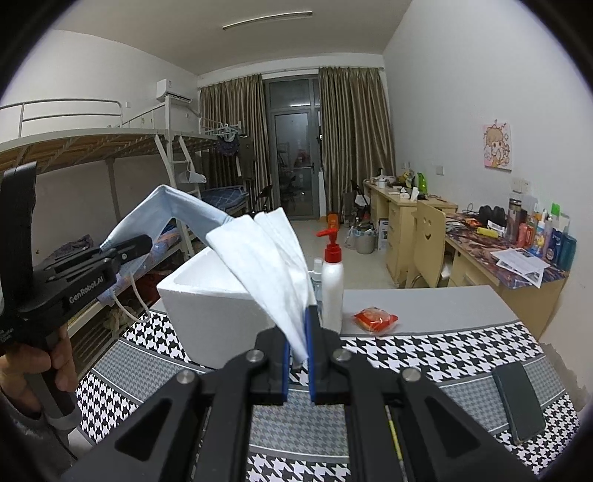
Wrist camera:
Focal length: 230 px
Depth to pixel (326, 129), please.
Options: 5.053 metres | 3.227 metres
3.227 metres

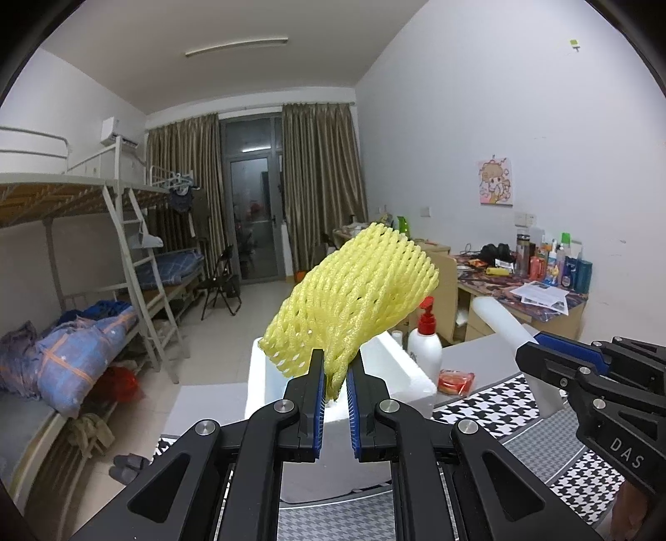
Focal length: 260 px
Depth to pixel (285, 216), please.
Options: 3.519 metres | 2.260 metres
3.519 metres

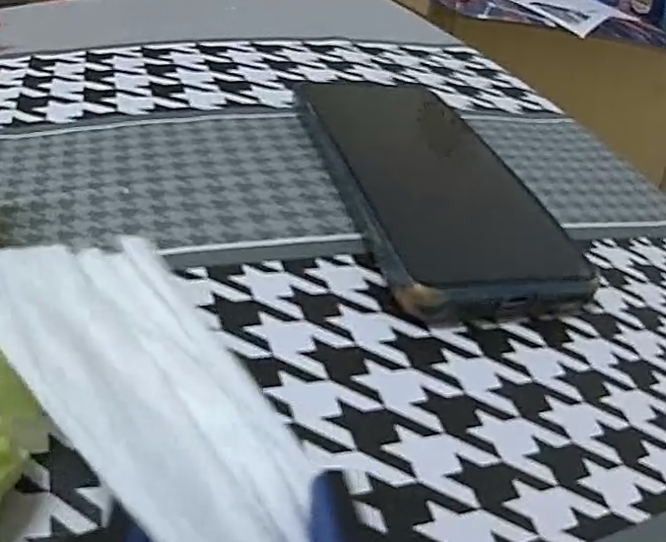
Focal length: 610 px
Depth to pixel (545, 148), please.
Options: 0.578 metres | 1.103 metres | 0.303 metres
0.303 metres

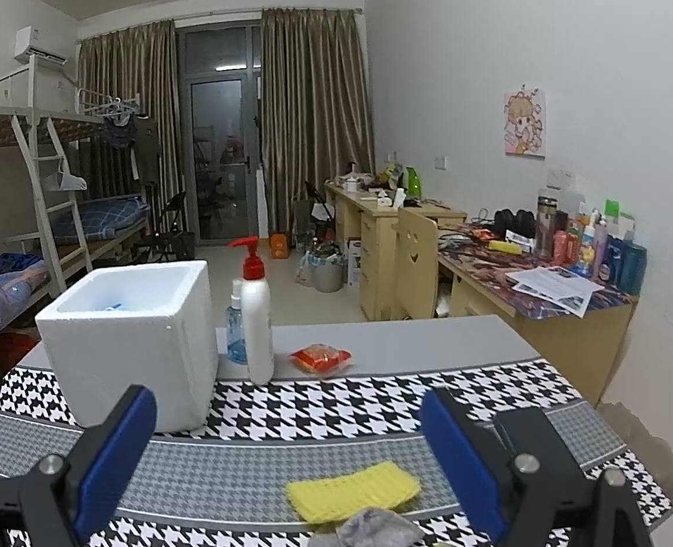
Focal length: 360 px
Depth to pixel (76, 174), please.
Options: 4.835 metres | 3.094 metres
3.094 metres

